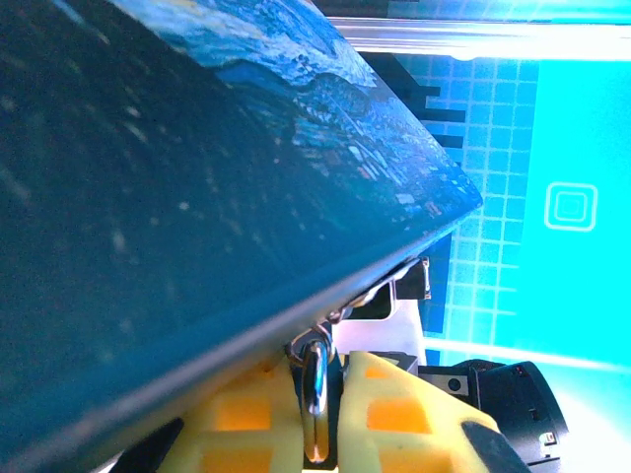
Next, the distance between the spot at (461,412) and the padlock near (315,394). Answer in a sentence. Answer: From the spot at (461,412) to the padlock near (315,394) it is 2.6 centimeters.
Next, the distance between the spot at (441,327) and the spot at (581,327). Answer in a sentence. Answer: From the spot at (441,327) to the spot at (581,327) it is 21.4 centimeters.
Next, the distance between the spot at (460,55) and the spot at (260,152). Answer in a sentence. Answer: From the spot at (460,55) to the spot at (260,152) it is 67.2 centimeters.
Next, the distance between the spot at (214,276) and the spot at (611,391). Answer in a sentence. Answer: From the spot at (214,276) to the spot at (611,391) it is 74.9 centimeters.
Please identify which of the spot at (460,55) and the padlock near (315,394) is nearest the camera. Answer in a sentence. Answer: Between the padlock near (315,394) and the spot at (460,55), the nearer to the camera turns out to be the padlock near (315,394).
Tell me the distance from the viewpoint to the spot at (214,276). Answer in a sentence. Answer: From where the picture was taken, the spot at (214,276) is about 5.2 centimeters away.
